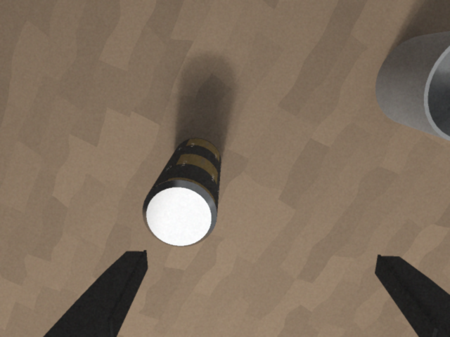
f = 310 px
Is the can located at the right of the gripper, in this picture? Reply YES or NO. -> NO
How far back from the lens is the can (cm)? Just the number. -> 20.8
